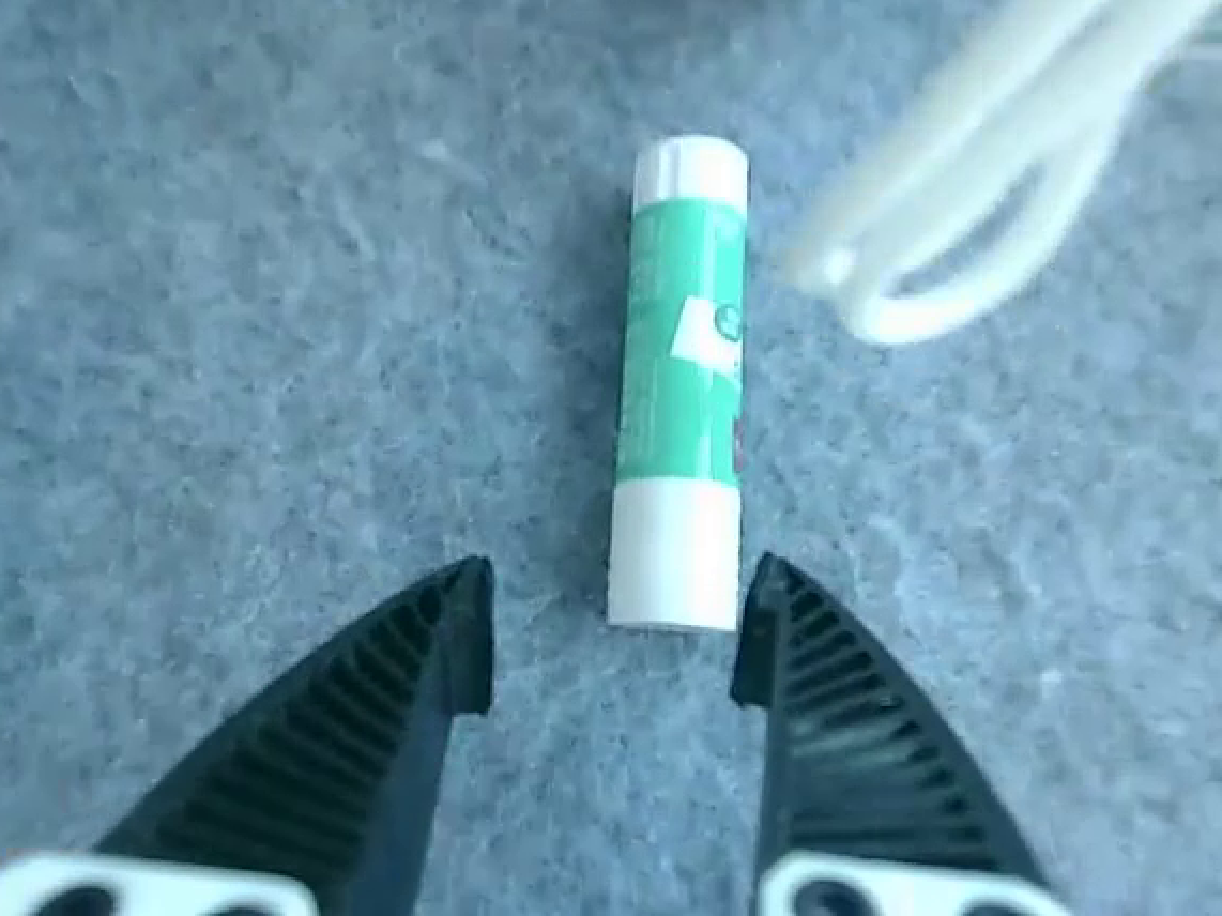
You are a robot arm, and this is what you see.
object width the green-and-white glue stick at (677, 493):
1.9 cm
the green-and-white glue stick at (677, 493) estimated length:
8.2 cm
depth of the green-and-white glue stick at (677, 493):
14.7 cm
